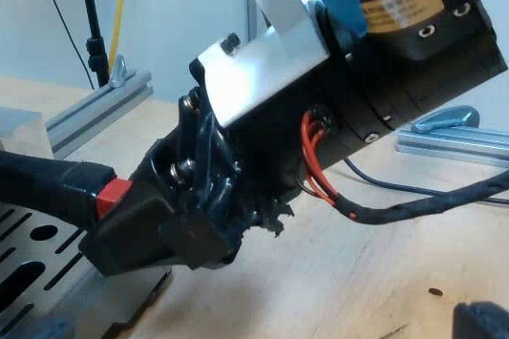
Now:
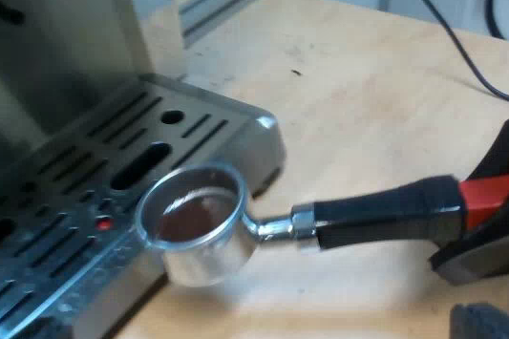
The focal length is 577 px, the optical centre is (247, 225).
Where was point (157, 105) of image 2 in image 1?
[26, 221]
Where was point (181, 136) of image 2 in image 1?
[55, 251]
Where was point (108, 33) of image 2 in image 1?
out of view
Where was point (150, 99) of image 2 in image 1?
[18, 216]
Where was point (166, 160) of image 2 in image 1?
[39, 281]
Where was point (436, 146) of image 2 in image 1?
[320, 234]
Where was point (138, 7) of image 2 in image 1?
[1, 124]
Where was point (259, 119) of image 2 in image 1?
hidden
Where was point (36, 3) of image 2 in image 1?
out of view
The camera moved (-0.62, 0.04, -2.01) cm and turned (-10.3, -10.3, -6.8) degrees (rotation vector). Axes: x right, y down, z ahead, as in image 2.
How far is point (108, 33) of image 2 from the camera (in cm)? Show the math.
In image 1: out of view, so can't triangulate
Depth by eye ≈ 43.9 cm
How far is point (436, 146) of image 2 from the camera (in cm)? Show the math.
In image 1: (320, 234)
Lens distortion: small
With the camera's turn undone = (320, 234) rotated by (10.3, 10.3, 6.8) degrees = (435, 143)
Parallax in y = 143 - 146 = -3 px, too small to triangulate
Depth by eye ≈ 48.8 cm
